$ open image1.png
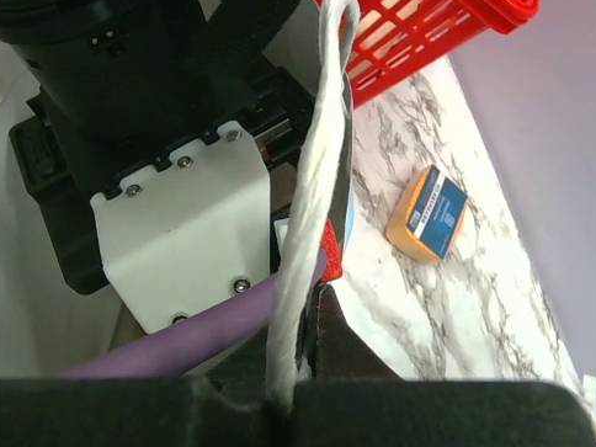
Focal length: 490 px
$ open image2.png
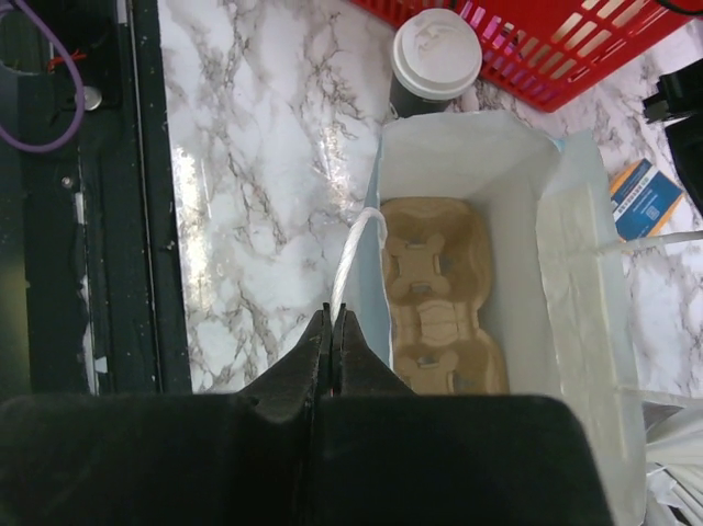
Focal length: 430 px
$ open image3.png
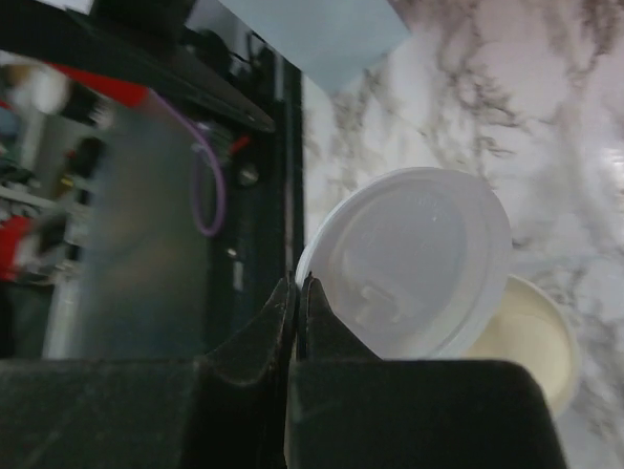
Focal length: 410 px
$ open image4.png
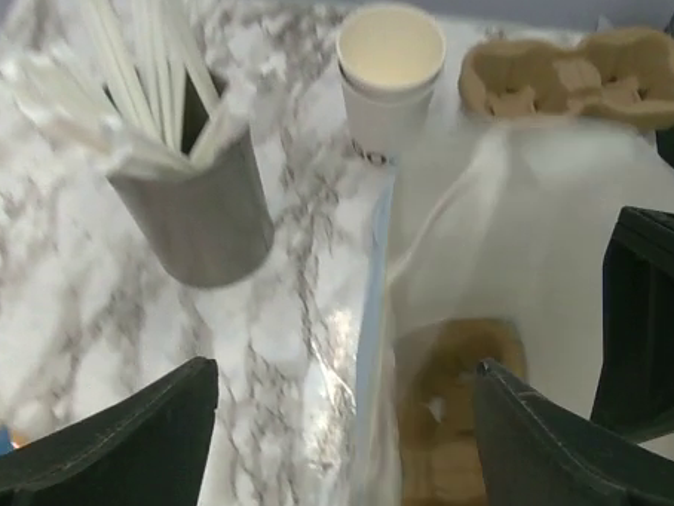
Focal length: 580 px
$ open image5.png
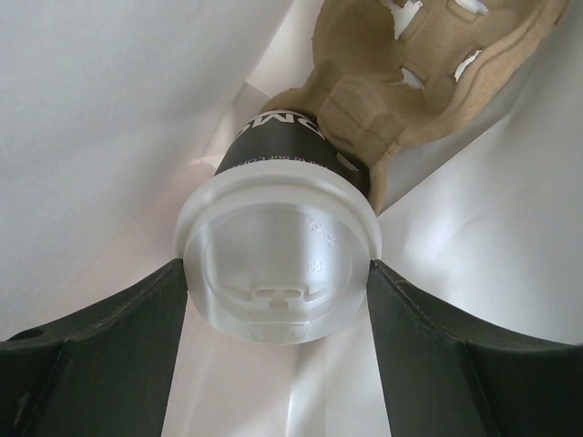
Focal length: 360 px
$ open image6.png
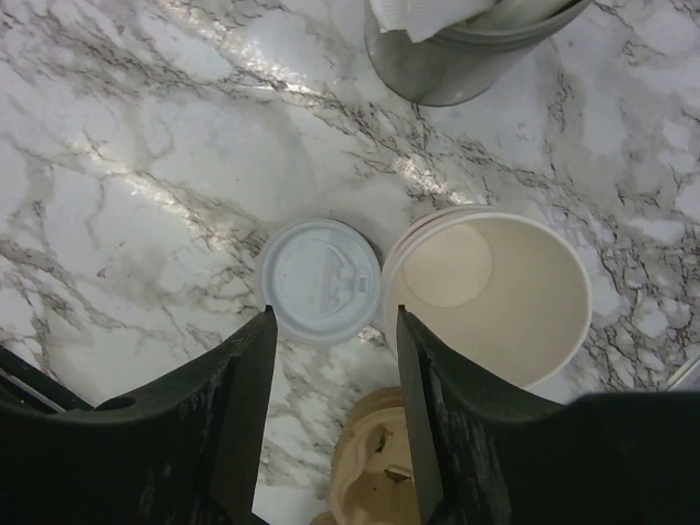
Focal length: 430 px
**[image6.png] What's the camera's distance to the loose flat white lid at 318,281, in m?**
0.322m

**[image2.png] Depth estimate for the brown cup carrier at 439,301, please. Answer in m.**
0.363m

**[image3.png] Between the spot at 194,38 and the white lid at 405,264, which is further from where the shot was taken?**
the spot at 194,38

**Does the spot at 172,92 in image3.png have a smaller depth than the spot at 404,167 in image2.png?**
yes

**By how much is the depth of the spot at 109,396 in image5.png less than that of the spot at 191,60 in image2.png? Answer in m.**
0.435m

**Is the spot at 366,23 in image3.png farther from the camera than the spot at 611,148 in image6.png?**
yes

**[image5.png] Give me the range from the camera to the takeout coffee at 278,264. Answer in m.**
0.145m

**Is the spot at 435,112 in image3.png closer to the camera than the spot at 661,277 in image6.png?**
no

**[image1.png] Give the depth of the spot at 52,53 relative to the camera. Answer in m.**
0.151m

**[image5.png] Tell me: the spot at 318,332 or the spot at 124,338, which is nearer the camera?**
the spot at 124,338

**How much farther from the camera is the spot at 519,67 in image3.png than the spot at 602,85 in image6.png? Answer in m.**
0.051m

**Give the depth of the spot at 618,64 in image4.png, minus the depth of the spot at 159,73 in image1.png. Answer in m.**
0.396m

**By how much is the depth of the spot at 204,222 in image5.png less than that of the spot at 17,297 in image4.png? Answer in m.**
0.377m

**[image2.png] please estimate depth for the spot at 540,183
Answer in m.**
0.277m

